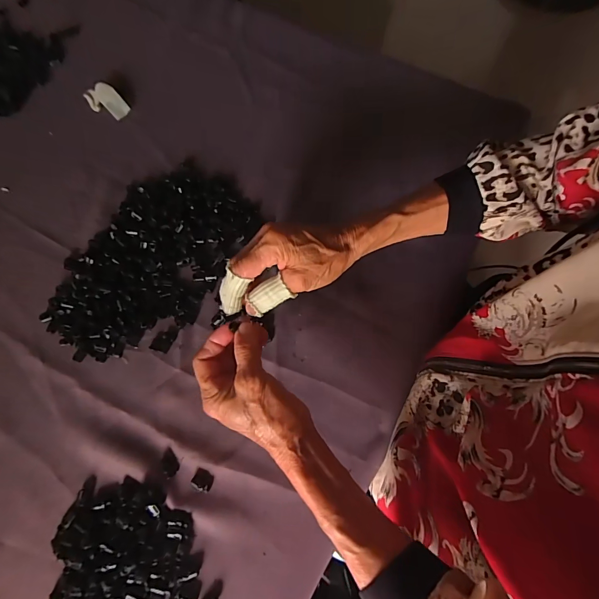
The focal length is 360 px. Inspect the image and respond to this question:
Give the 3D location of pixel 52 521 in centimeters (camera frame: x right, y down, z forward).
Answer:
(-24.7, 22.3, 35.9)

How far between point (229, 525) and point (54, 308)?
0.311m

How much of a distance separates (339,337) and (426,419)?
0.128 meters

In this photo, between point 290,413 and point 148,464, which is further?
point 148,464

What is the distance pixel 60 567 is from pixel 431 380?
1.327 feet

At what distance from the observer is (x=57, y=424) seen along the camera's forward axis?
39.0 centimetres

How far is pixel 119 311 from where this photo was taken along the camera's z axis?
414 millimetres

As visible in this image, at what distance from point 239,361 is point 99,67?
508 mm

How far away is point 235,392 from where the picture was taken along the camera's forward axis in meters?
0.287

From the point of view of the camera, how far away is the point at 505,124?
0.489 metres

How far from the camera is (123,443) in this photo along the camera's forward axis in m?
0.381

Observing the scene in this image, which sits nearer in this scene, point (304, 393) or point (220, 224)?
point (304, 393)

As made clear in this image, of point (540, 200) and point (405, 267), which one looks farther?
point (405, 267)

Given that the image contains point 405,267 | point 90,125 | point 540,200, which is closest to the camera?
point 540,200

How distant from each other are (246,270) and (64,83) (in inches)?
18.46

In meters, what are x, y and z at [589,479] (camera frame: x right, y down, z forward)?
(0.155, 0.096, 0.188)

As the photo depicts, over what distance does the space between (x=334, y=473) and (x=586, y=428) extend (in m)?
0.172

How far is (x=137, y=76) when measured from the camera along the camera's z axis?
1.736ft

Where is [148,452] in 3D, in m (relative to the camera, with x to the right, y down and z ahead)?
(-0.158, 0.161, 0.376)

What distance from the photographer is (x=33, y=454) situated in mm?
381

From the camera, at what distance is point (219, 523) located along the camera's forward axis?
0.358m

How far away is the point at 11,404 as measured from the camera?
397 mm

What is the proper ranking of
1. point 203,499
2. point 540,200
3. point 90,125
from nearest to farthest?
point 540,200
point 203,499
point 90,125
